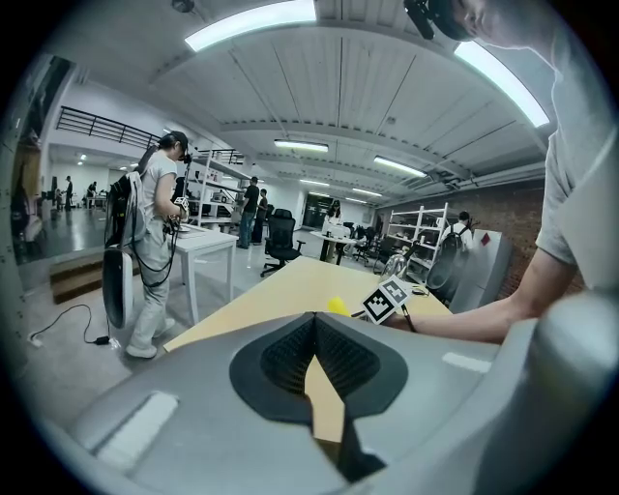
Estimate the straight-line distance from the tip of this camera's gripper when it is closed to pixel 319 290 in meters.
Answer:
0.578

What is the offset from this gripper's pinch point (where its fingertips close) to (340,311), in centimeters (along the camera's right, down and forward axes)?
(7.7, 13.8, 26.6)

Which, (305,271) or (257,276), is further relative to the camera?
(257,276)

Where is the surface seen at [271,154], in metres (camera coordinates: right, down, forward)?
(-1.253, -2.869, 4.208)

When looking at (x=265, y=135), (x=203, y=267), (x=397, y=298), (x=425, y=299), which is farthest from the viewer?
(x=265, y=135)

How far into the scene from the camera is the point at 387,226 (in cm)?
477.6

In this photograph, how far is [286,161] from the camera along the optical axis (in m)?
4.270

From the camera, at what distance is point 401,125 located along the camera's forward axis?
5.718 ft

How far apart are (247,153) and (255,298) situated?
186.74 inches

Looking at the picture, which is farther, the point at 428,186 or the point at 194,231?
the point at 428,186

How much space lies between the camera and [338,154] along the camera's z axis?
3.478 meters

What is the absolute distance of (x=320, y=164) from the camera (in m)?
4.164

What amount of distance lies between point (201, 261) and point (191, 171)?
1.894 meters

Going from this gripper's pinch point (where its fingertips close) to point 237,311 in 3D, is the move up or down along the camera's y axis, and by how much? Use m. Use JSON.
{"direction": "down", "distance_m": 0.161}

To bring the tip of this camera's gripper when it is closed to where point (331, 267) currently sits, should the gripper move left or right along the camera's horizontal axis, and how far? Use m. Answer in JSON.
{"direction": "right", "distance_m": 0.142}

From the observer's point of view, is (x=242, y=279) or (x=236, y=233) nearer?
(x=242, y=279)

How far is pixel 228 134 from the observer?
288.6 centimetres

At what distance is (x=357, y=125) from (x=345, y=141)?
2.195 feet

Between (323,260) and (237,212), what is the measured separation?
2766 millimetres

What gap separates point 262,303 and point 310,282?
298mm

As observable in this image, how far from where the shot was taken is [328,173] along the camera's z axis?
4813 millimetres

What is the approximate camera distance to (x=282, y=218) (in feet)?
8.252

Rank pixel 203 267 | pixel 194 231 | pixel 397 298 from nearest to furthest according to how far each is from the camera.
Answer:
pixel 397 298, pixel 194 231, pixel 203 267

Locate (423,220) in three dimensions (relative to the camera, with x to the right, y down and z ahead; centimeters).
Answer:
(322.5, -62.3, 353.0)

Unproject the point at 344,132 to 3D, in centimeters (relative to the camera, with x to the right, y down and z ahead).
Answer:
(64.4, -204.2, 229.2)

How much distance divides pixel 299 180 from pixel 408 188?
3741mm

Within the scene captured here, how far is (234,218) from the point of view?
3.697m
